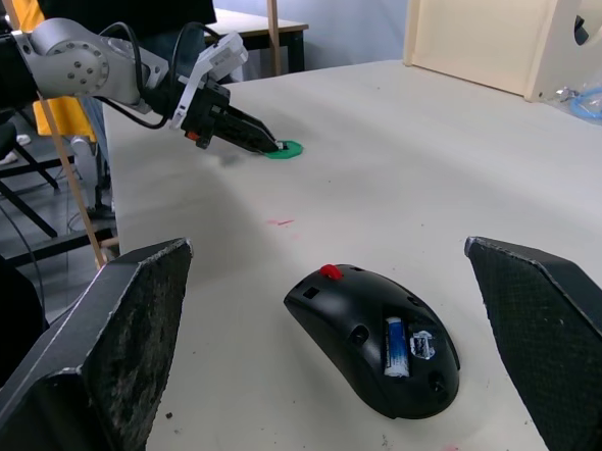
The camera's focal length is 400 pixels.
In camera coordinates, the blue-and-white battery at column 395, row 346 has a depth of 19.6 centimetres.
In camera coordinates, the point at column 280, row 440 has a depth of 18.5 centimetres.
In camera coordinates, the point at column 343, row 306 has a depth of 21.8 centimetres.
In camera coordinates, the point at column 436, row 21 has a depth of 76.3 centimetres.
In camera coordinates, the point at column 253, row 168 has a depth of 43.6 centimetres.
In camera coordinates, the point at column 96, row 46 has a depth of 36.9 centimetres.
